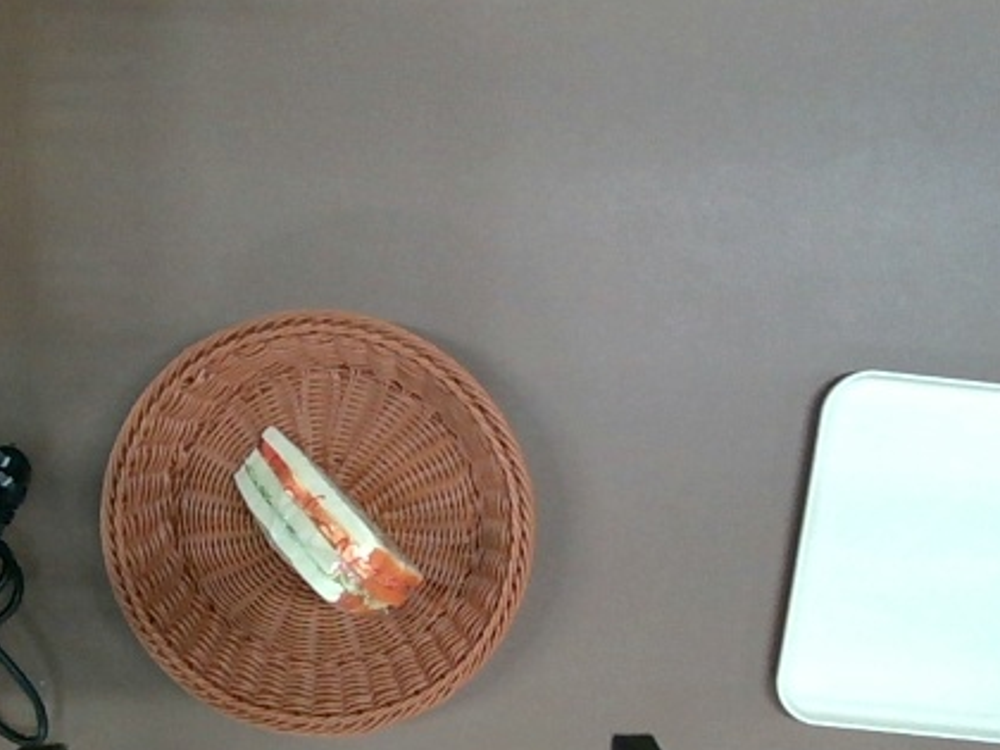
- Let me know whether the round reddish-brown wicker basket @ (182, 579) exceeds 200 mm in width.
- yes
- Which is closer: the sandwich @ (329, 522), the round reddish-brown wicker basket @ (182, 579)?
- The sandwich.
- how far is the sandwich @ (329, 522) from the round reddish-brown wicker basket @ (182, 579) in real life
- Best guess: 160 mm.
